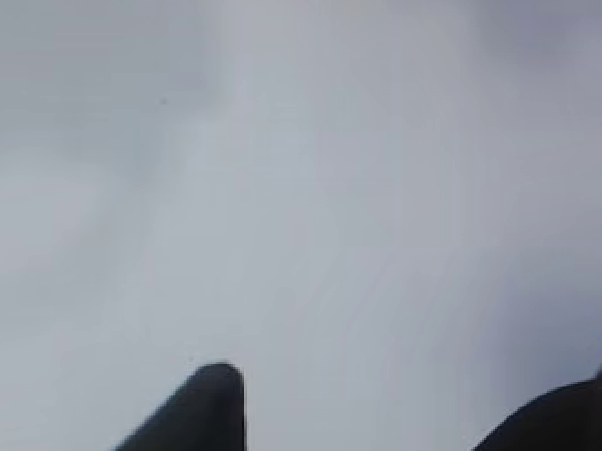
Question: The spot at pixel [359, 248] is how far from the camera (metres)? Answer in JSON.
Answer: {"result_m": 0.259}

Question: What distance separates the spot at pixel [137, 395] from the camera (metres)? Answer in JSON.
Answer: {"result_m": 0.261}

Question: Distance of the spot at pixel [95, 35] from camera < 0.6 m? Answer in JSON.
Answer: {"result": true}

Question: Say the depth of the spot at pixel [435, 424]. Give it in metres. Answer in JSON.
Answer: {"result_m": 0.275}

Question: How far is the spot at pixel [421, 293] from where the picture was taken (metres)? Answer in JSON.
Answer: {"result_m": 0.264}

